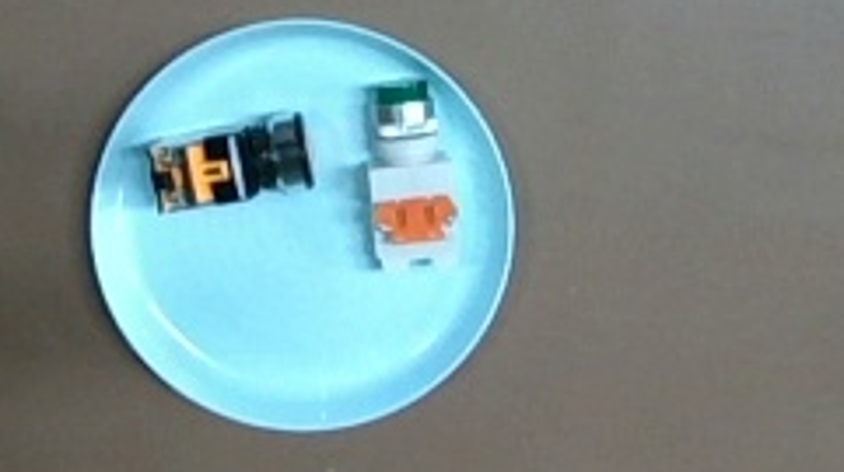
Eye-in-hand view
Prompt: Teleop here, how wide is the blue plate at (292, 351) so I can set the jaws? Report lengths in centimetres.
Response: 19 cm

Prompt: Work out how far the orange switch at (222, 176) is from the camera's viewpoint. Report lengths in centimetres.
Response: 59 cm

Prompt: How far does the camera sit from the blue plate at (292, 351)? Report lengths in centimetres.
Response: 62 cm

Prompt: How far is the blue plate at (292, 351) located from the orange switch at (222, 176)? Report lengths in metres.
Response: 0.09 m

